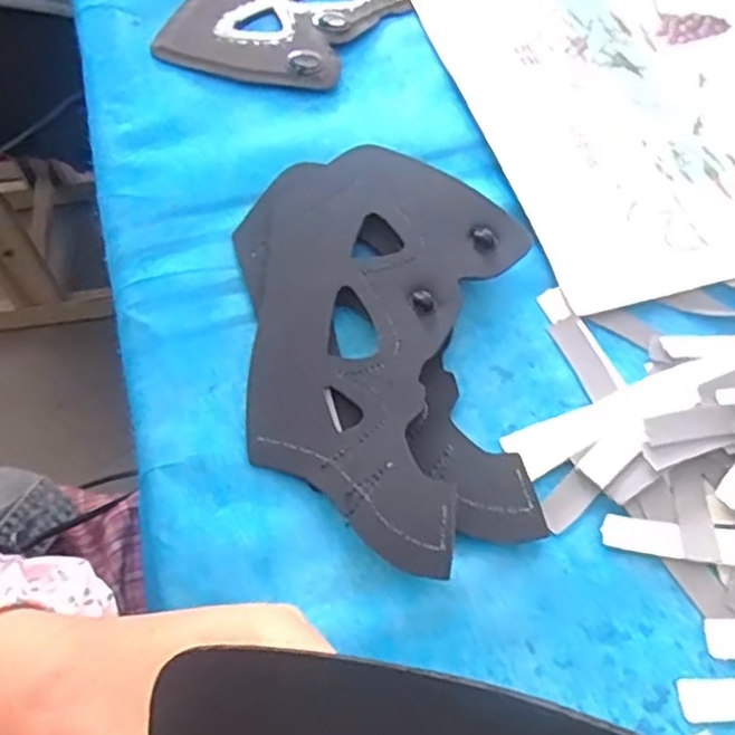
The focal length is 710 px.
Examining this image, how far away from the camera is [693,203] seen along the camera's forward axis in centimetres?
37.2

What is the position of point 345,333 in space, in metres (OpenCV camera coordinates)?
(-0.010, -0.016, 0.330)

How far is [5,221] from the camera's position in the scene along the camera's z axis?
3.637 feet

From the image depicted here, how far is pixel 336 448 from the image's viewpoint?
0.298 meters

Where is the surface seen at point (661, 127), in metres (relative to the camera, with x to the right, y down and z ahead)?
(0.167, -0.136, 0.405)

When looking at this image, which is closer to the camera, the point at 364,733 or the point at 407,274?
the point at 364,733

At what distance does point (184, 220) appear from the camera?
1.239ft

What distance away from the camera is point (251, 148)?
0.407 meters

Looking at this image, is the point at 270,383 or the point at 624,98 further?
the point at 624,98

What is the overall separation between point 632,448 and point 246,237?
0.214 metres

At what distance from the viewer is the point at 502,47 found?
0.448 metres

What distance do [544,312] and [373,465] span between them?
11.6 centimetres

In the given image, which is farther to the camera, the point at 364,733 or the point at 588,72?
the point at 588,72

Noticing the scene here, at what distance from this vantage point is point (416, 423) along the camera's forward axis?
0.301 metres

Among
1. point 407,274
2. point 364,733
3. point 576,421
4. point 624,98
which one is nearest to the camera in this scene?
point 364,733

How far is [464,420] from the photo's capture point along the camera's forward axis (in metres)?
0.310

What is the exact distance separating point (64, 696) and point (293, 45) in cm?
40.1

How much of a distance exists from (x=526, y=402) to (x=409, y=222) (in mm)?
105

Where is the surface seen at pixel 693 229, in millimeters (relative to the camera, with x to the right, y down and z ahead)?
(165, -70, 362)

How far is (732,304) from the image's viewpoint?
0.335 m

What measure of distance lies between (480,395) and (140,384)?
6.13 inches

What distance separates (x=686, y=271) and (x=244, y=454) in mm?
227

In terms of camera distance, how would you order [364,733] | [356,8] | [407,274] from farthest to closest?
[356,8]
[407,274]
[364,733]
